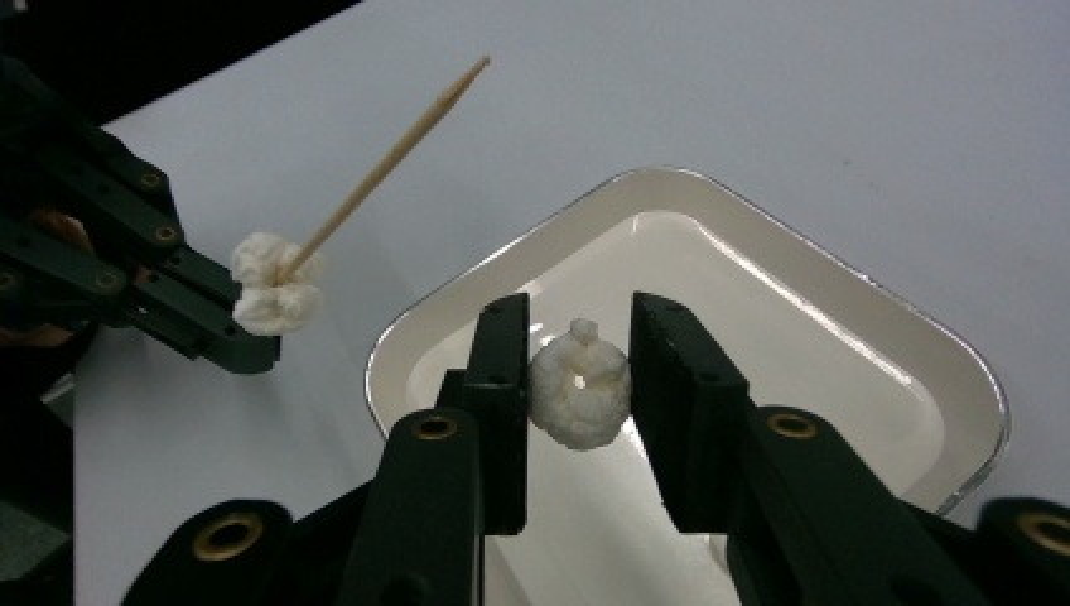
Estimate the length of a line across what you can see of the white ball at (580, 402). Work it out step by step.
Real size ≈ 2.1 cm
Opposite edges: (580, 319), (580, 448)
Size in pixels = 448 - 319 = 129 px
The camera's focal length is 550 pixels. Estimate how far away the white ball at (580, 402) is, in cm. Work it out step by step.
Distance = focal length · real size / size in pixels = 550 · 2.1 / 129 = 9.0 cm
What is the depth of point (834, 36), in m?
0.276
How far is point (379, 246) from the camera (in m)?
0.255
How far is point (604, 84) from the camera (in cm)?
29.5
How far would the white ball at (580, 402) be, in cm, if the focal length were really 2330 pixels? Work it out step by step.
Distance = focal length · real size / size in pixels = 2330 · 2.1 / 129 = 37.9 cm
